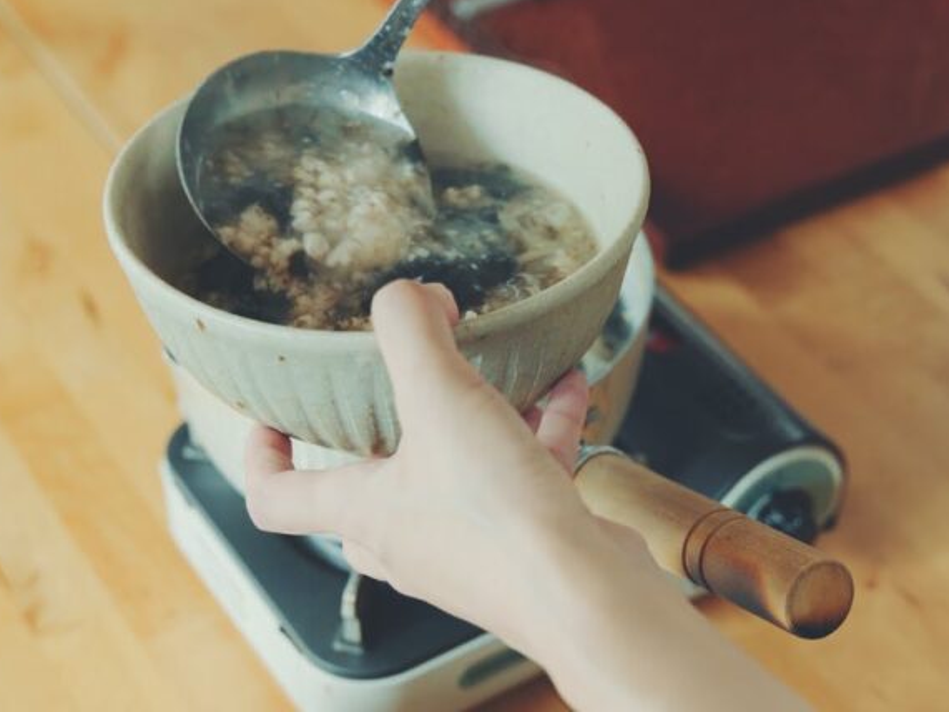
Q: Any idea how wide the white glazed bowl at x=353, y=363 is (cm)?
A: 15.8cm
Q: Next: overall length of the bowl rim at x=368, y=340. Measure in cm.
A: 15.6cm
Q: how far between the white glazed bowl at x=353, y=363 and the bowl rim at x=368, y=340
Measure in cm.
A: 1.0cm
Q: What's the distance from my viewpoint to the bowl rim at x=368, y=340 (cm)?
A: 63.2cm
